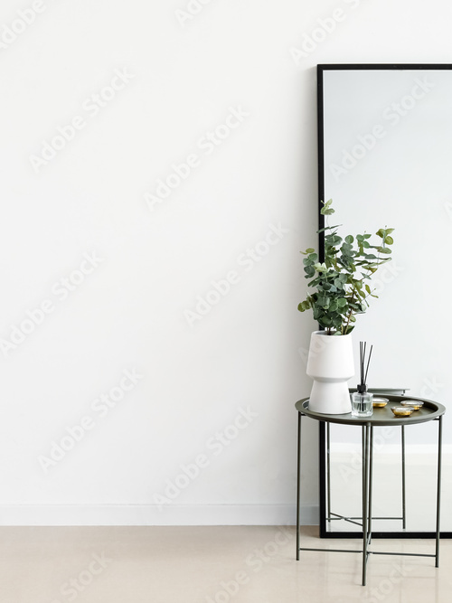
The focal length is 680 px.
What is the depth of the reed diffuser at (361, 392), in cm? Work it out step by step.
Endpoints: (362, 341), (361, 417)
Real size ≈ 28.8 cm
Size in pixels = √((362 − 361)² + (417 − 341)²) = 76 px
Depth = focal length × real size ÷ size in pixels = 680 × 28.8 ÷ 76 = 257.7 cm
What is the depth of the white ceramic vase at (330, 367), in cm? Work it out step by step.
Endpoints: (334, 334), (326, 414)
Real size ≈ 30.5 cm
Size in pixels = √((334 − 326)² + (414 − 334)²) = 80 px
Depth = focal length × real size ÷ size in pixels = 680 × 30.5 ÷ 80 = 259.2 cm
